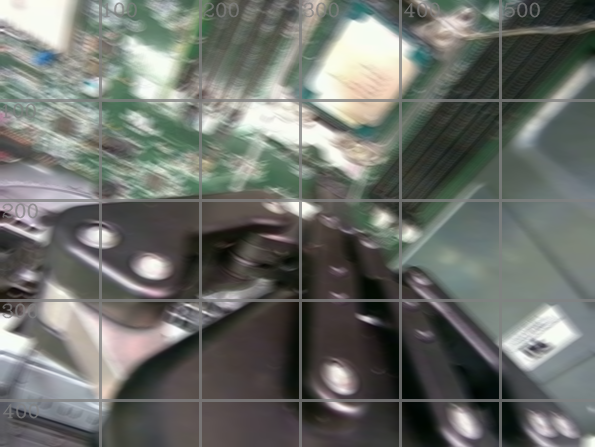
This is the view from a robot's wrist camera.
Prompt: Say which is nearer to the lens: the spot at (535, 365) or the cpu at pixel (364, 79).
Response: spot at (535, 365)

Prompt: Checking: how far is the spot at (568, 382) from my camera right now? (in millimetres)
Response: 125

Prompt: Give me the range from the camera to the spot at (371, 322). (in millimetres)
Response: 98

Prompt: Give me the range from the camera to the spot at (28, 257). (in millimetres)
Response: 203

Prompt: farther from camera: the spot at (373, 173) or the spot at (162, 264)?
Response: spot at (373, 173)

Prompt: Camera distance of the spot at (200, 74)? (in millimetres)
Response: 190

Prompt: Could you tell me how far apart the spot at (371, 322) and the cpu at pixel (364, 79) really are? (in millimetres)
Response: 132

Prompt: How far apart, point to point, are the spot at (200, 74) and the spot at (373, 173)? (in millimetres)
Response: 112

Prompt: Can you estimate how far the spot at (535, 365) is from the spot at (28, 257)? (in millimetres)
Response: 251

